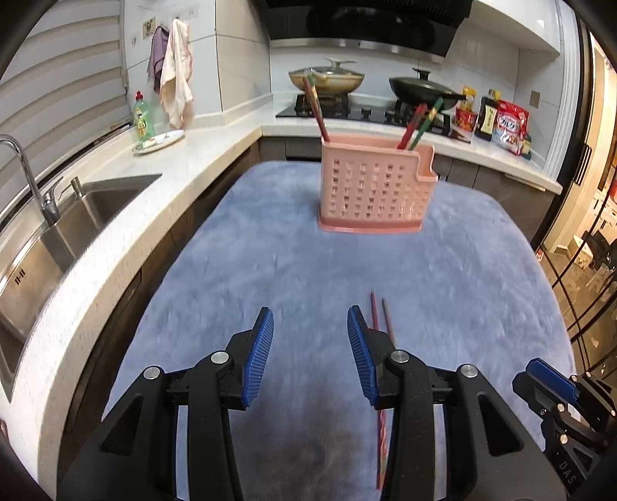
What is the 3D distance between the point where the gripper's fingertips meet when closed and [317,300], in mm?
162

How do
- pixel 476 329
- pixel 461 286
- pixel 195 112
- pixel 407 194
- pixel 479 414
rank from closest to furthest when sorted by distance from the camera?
pixel 479 414
pixel 476 329
pixel 461 286
pixel 407 194
pixel 195 112

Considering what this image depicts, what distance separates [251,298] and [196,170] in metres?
0.323

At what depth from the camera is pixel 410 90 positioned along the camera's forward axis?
709 millimetres

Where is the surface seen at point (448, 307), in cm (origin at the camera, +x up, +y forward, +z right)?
(-7.9, 27.9, 19.1)

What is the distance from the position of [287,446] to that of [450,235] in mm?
421

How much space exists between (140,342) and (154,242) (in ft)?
0.552

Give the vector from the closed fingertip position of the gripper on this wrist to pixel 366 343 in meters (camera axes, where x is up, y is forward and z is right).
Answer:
(-0.003, -0.042, 0.023)

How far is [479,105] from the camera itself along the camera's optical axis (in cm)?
90.9

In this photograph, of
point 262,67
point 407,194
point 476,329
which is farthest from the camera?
point 262,67

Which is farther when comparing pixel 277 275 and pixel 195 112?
pixel 195 112

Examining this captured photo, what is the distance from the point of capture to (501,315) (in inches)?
10.27

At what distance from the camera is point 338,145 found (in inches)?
11.47

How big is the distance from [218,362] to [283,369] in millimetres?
174

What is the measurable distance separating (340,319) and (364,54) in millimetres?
1282

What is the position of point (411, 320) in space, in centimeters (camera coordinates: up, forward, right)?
(-8.8, 26.9, 12.8)

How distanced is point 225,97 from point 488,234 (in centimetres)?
89.7

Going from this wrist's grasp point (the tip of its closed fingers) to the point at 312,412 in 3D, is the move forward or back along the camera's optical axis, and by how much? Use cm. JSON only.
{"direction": "forward", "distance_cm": 6.2}

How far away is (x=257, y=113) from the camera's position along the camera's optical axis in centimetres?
87.0

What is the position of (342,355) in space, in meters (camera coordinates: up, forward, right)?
(-0.114, 0.238, 0.036)

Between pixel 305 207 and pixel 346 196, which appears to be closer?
pixel 346 196

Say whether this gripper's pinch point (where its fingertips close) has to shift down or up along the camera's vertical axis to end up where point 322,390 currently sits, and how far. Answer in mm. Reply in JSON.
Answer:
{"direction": "down", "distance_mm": 108}

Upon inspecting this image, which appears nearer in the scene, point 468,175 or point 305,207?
point 305,207

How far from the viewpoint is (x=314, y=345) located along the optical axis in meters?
0.247

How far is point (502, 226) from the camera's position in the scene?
42.0 cm

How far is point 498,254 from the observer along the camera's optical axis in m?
0.352

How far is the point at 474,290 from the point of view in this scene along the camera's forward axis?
297mm
